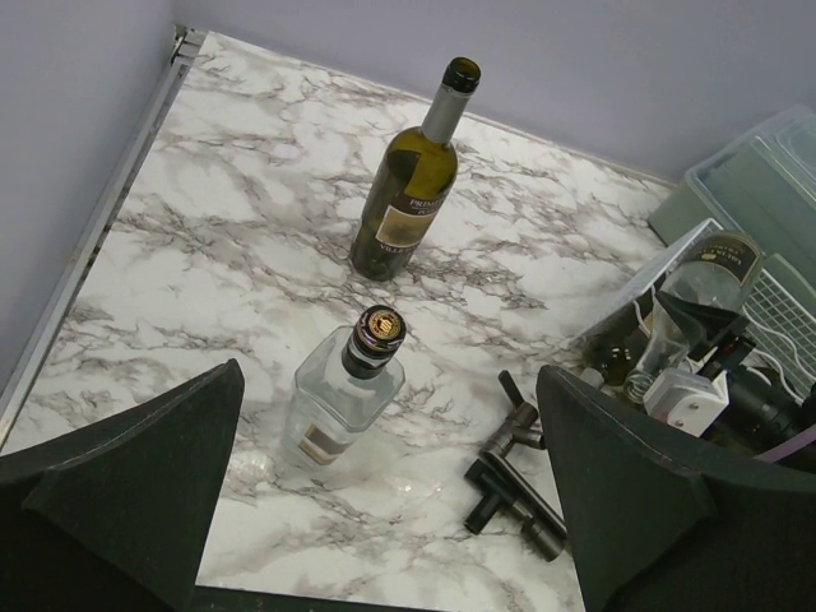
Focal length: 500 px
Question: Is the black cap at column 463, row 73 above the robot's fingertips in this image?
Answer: Yes.

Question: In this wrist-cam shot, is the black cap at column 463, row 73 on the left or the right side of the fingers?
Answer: That's right.

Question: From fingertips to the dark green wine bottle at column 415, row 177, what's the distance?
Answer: The dark green wine bottle at column 415, row 177 is 35.6 centimetres away.

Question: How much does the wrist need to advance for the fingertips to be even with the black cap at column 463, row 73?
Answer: 31.5 centimetres ahead.

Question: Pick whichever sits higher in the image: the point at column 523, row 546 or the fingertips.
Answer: The fingertips are higher in the image.

